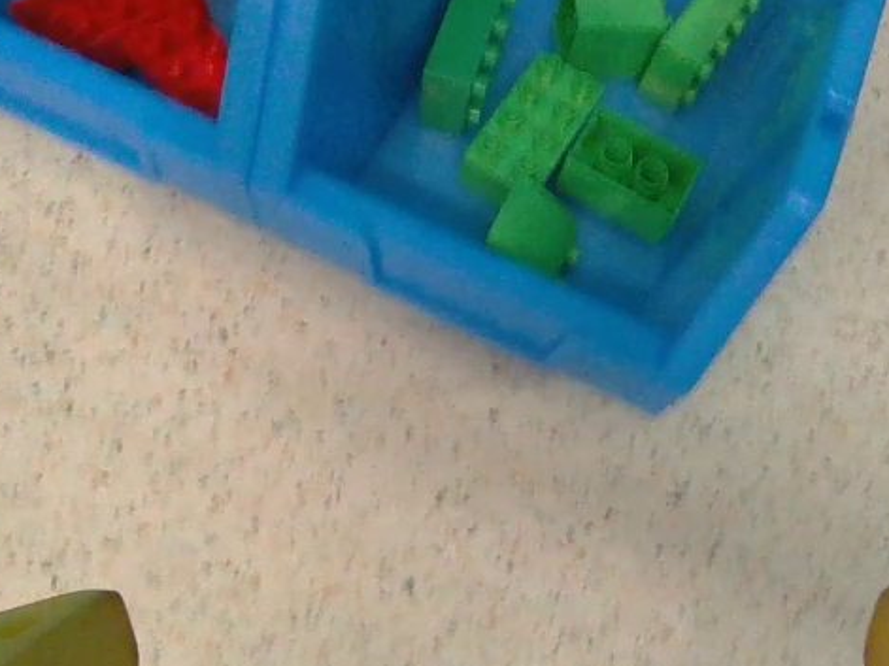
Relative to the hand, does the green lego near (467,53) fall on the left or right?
Left.
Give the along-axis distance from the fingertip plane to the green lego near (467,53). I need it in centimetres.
23.8 centimetres.
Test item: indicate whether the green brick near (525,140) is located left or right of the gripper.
Right.
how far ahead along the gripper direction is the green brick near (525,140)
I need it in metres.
0.228 metres.
